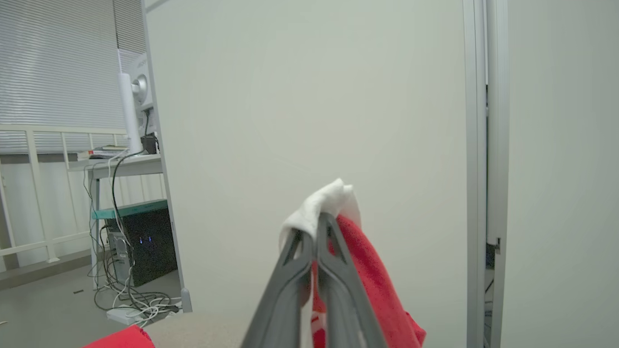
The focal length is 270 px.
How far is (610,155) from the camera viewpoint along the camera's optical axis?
40.2 centimetres

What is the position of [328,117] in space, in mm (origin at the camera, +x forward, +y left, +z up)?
(625, -42, 127)

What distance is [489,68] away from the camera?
0.46m

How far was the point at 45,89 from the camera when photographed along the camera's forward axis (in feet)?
5.65

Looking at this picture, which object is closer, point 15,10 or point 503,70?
point 503,70

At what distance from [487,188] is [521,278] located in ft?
0.57

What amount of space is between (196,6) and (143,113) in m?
0.66

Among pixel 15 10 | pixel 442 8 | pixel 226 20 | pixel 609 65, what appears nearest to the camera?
pixel 609 65

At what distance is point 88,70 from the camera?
1.91 m

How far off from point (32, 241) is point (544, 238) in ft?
8.43

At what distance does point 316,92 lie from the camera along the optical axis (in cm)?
63.2

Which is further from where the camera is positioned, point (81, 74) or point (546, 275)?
point (81, 74)

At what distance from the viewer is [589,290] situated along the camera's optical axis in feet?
1.43

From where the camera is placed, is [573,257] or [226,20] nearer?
[573,257]

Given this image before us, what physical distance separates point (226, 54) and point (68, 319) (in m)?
1.48

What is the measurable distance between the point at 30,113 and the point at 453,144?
92.36 inches

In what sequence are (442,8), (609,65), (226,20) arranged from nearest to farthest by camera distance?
(609,65), (442,8), (226,20)

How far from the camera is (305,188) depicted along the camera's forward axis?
67.8 centimetres

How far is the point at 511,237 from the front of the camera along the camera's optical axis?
489mm

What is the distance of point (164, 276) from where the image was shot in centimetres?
167.9

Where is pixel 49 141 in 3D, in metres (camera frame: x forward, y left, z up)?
(1.742, 1.690, 0.210)

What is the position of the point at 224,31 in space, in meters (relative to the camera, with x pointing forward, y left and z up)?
(0.732, 0.228, 0.381)

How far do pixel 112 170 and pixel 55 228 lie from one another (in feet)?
3.35
